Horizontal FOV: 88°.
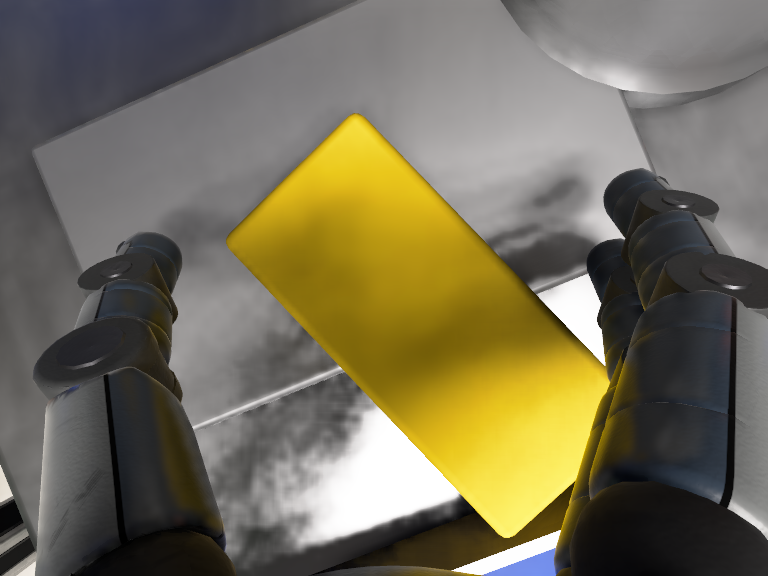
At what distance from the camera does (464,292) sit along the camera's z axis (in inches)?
4.71

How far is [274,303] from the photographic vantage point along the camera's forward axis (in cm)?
15.3

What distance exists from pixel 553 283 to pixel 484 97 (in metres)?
0.074

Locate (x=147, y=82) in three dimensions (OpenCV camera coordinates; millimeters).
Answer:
(-99, -86, 166)

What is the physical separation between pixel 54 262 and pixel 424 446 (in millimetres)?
171

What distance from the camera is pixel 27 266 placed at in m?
0.170

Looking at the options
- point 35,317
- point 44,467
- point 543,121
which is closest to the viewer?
point 44,467

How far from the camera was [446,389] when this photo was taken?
0.120 metres

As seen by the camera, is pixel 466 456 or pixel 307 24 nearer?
pixel 466 456

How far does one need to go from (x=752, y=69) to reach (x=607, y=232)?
0.076 metres

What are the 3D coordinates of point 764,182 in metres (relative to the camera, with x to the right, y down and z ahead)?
(0.149, -0.041, 0.155)

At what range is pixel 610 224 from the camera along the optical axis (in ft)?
0.481

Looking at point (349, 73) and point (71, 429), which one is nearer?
point (71, 429)

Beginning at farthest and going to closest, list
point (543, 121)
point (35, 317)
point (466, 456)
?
point (35, 317), point (543, 121), point (466, 456)

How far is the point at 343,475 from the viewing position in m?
0.165

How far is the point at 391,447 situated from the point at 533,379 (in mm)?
72

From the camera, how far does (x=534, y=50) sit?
14.7 centimetres

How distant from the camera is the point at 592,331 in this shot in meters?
0.159

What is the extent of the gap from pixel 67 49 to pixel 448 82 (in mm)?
161

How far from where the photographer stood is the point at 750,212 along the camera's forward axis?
156 mm

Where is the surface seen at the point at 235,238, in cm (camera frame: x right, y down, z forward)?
(-4.6, -1.5, 12.3)

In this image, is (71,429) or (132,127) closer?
(71,429)

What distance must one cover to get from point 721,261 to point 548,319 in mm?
51
